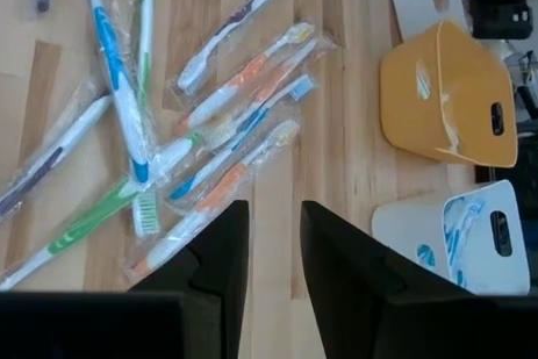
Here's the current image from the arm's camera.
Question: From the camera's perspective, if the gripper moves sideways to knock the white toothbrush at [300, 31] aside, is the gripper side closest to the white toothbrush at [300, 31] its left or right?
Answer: Right

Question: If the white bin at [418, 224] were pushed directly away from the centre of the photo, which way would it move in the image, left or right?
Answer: Right

